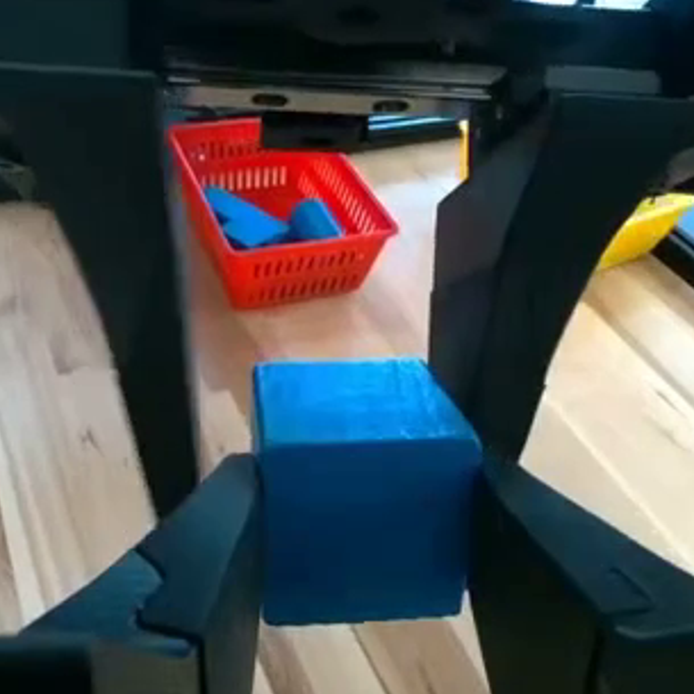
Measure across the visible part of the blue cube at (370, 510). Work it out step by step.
Real size ≈ 4.1 cm
Edge pixels: (364, 360), (375, 620)
Size in the image = √((375 - 364)² + (620 - 360)²) = 260 px
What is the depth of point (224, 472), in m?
0.099
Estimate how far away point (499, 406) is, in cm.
12.8
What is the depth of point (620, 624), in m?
0.060
